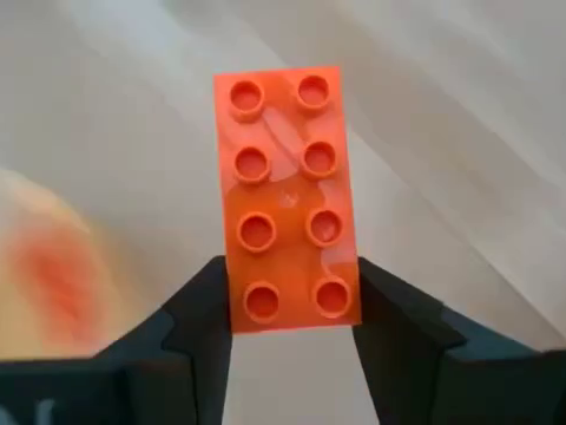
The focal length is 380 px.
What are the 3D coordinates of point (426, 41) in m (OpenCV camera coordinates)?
(0.075, -0.089, 0.202)

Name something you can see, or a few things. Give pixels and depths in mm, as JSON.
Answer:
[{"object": "orange-red block", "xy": [290, 188], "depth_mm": 93}]

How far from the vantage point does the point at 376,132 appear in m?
0.19

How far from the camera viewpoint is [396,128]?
0.19 meters

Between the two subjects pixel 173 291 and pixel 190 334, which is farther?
pixel 173 291

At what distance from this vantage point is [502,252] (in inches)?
6.79

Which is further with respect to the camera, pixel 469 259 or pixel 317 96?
pixel 469 259

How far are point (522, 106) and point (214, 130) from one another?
0.504ft

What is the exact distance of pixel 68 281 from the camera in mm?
197

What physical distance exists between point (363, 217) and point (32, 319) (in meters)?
0.18

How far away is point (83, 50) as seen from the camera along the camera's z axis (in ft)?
0.77

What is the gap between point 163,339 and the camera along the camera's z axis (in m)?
0.06

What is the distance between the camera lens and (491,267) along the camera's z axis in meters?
0.17

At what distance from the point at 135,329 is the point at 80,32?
246 mm

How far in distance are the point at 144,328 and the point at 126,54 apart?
0.705ft

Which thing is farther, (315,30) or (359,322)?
(315,30)

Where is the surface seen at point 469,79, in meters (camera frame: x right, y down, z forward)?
(0.093, -0.066, 0.194)

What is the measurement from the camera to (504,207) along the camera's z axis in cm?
17.7
